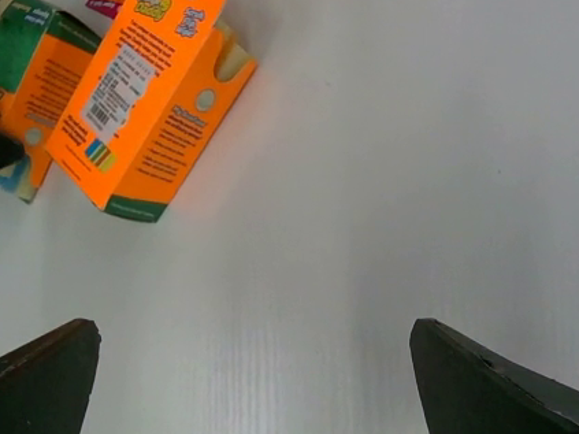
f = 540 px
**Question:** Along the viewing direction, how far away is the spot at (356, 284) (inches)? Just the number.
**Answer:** 10.4

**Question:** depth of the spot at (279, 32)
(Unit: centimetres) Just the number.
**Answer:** 31.8

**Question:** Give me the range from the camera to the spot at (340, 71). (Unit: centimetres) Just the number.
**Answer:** 29.4

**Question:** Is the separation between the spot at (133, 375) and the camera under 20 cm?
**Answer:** nope

